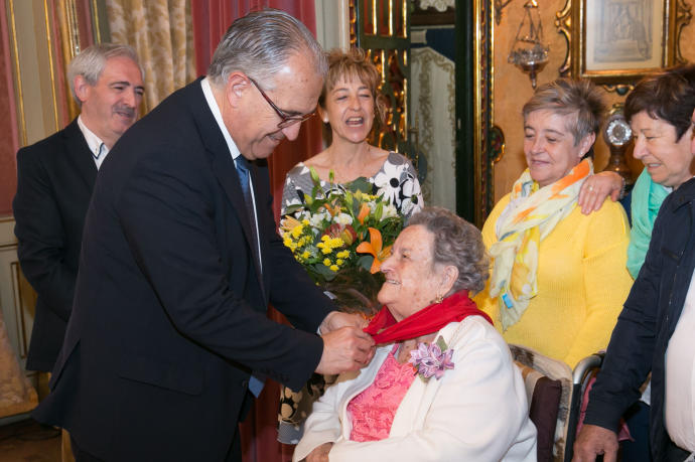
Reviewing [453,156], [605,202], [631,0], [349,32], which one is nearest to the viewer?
[605,202]

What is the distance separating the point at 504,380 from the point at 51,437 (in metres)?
3.40

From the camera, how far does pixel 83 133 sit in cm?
271

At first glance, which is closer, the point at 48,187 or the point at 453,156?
the point at 48,187

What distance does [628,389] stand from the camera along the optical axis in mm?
2012

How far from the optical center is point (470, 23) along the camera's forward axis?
5.64 meters

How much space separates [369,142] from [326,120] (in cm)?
95

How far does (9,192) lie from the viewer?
4.43 metres

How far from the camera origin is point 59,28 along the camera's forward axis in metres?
3.73

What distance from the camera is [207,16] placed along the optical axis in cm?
362

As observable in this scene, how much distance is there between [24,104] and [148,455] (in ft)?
10.8

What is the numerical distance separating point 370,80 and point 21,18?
2.48 meters

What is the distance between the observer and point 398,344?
212 centimetres

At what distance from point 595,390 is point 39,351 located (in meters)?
2.04

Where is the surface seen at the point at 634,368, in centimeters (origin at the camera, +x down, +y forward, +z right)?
(41, 202, 85)

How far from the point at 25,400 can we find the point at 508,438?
3.55 meters

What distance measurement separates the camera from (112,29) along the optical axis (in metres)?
3.74

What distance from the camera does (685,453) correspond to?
6.06ft

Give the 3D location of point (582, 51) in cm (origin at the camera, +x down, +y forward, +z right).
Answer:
(-142, 536, 186)

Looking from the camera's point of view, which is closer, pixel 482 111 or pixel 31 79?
pixel 31 79

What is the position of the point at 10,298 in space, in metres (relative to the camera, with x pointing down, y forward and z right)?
(0.45, 4.48, -2.23)

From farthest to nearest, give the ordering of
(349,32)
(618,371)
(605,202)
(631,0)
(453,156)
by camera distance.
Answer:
(453,156)
(631,0)
(349,32)
(605,202)
(618,371)

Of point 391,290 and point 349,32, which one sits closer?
point 391,290
